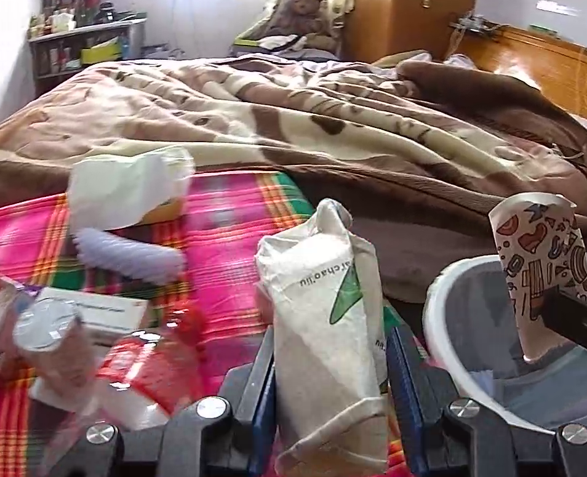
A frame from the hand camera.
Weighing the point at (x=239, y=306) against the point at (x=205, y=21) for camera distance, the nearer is the point at (x=239, y=306).
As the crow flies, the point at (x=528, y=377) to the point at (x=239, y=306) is 373 mm.
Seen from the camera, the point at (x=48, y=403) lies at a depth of 209 mm.
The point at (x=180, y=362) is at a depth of 211 mm.
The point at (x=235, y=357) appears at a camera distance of 263 mm.
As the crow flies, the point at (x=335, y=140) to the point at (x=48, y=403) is 685 mm.
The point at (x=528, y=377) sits 393 mm from the camera.
